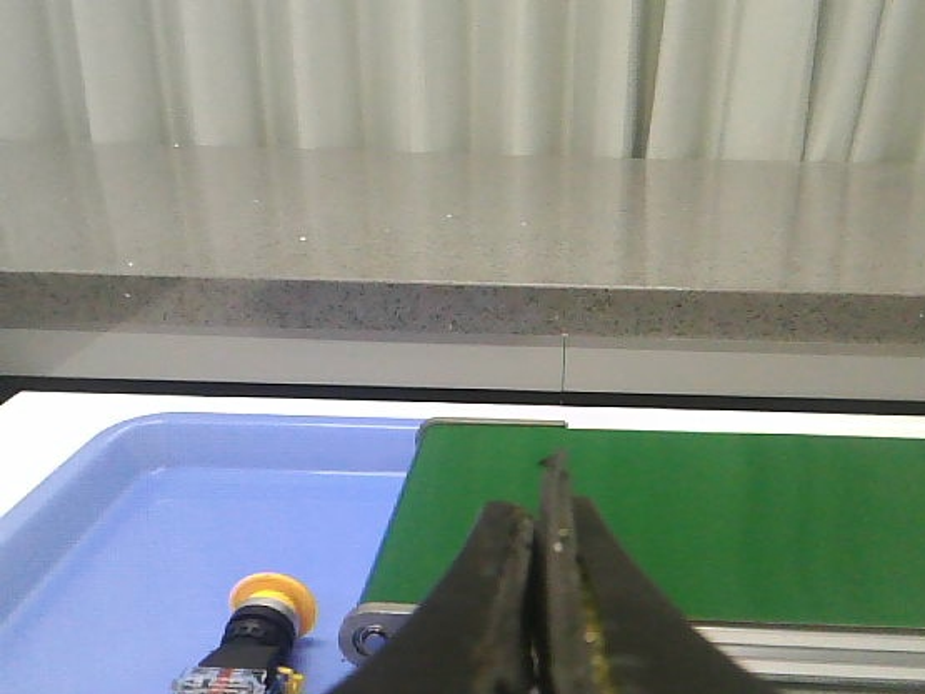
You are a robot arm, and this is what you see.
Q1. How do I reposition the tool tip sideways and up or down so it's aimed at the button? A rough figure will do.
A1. left by 11 centimetres, down by 15 centimetres

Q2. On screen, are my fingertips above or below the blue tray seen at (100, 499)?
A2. below

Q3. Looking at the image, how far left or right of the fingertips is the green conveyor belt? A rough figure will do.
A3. right by 10 centimetres

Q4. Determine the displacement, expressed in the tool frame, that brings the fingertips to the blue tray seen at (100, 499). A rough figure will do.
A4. left by 24 centimetres, down by 16 centimetres, forward by 32 centimetres

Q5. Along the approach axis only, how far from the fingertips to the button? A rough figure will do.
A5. 17 centimetres

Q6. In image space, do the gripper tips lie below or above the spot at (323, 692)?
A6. above

